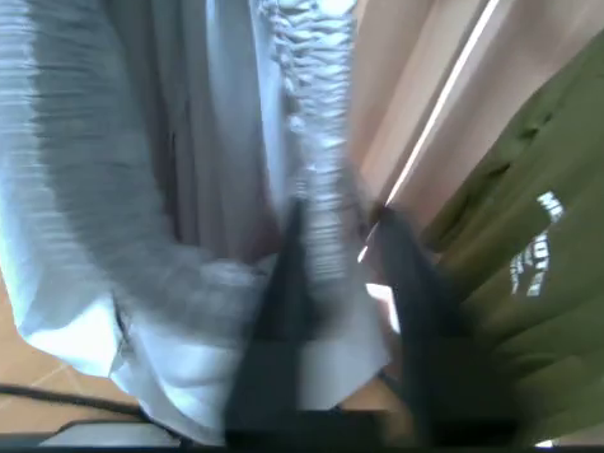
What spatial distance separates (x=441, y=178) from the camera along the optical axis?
83.5cm

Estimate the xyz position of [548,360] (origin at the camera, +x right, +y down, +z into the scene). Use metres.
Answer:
(0.229, 0.125, 0.376)

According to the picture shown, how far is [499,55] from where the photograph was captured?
0.656m

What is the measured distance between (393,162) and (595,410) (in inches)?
26.32

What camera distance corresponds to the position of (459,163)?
0.788 metres

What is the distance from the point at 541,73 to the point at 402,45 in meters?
0.239

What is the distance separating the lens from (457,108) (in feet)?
2.422

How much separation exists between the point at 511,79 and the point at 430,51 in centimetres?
14.8

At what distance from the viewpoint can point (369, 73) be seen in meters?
0.838

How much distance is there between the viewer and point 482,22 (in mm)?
645

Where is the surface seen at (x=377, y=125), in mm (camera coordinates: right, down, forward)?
(166, -224, 910)

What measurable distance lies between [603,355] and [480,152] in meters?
0.499

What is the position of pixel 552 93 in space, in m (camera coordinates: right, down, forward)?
(0.312, -0.166, 0.503)

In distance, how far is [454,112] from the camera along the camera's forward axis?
0.746m

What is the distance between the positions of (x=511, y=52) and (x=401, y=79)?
0.210 meters

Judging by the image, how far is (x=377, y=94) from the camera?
85.8 centimetres

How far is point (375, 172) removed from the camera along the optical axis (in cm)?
99.0
